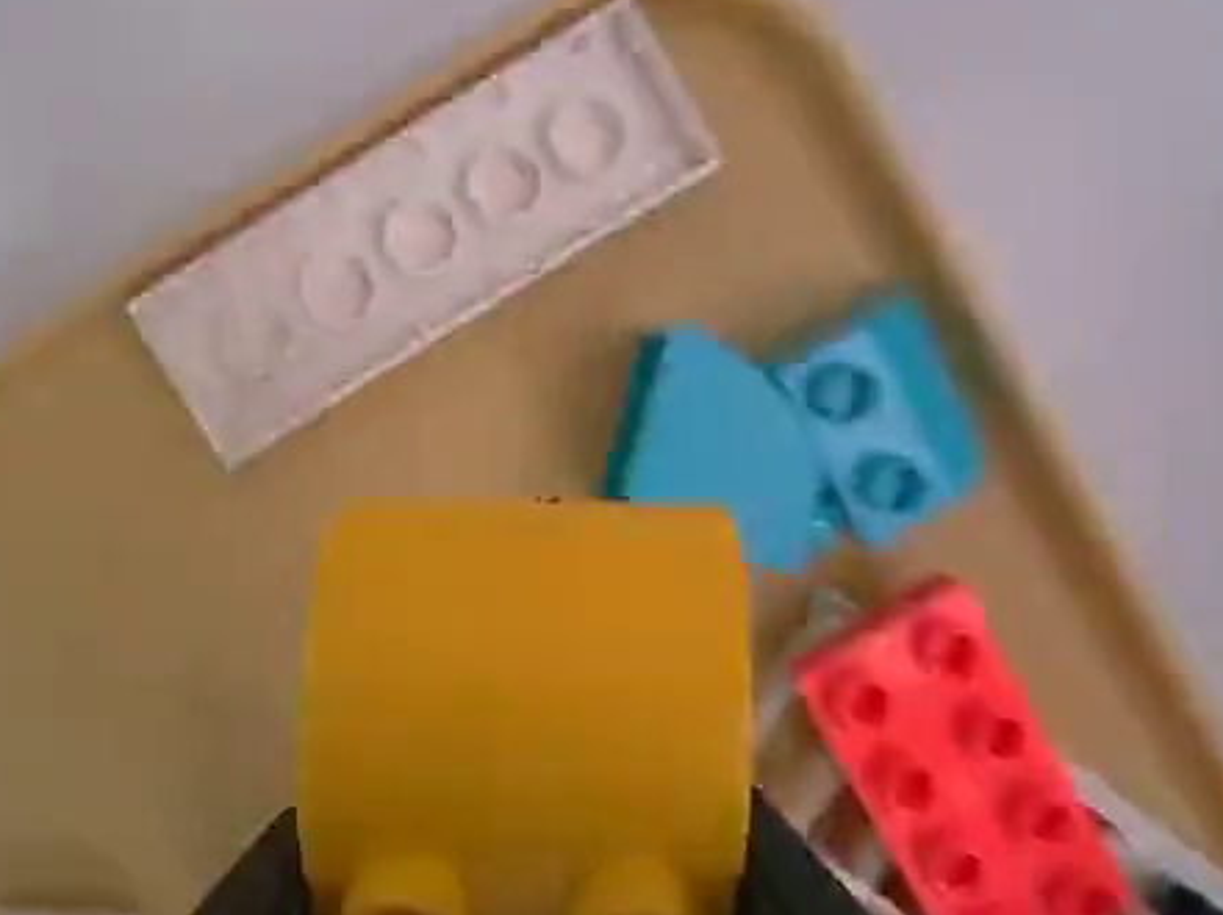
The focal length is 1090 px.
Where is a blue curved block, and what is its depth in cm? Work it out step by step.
Pixel: (894, 431)
Opposite edges: (839, 327), (932, 513)
Size in pixels = sqrt((932 - 839)^2 + (513 - 327)^2) = 208 px
Actual size: about 3.2 cm
Distance from the camera = focal length * actual size / size in pixels = 1090 * 3.2 / 208 = 16.8 cm
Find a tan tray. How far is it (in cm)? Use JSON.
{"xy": [31, 616], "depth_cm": 19.5}
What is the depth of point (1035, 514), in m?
0.196
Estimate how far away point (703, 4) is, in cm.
18.4
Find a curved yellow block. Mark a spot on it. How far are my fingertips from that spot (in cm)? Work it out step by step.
Where the fingertips would meet: at (525, 855), depth: about 9.5 cm
Curved yellow block: at (525, 716), depth: about 7.5 cm
Ahead = object depth - fingertip depth = 7.5 - 9.5 = -2.0 cm
Right of the fingertips: about 0.0 cm
Down from the fingertips: about -1.7 cm
Straight-line distance = sqrt(ahead^2 + right^2 + down^2) = sqrt((-2.0)^2 + 0.0^2 + (-1.7)^2) = 2.6 cm
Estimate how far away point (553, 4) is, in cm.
17.7
